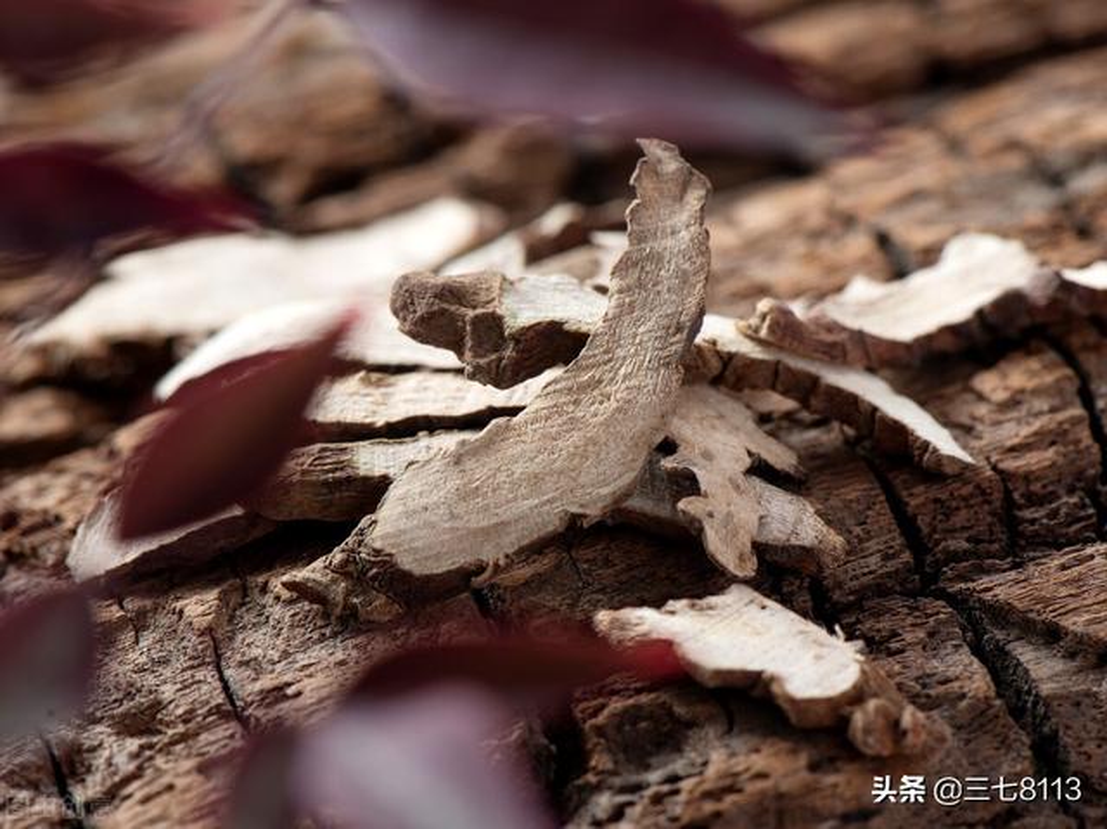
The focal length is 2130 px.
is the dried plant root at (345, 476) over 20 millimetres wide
No.

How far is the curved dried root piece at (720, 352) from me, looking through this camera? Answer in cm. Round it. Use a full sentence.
Looking through the camera, the curved dried root piece at (720, 352) is about 22 centimetres away.

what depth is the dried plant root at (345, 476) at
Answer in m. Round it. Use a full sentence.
Relative to the camera, the dried plant root at (345, 476) sits at a depth of 0.21 metres.

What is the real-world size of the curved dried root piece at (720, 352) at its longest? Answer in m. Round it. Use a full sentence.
The real-world length of the curved dried root piece at (720, 352) comes to approximately 0.06 metres.

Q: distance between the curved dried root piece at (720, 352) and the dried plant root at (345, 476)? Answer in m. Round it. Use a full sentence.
The real-world distance between the curved dried root piece at (720, 352) and the dried plant root at (345, 476) is approximately 0.04 metres.

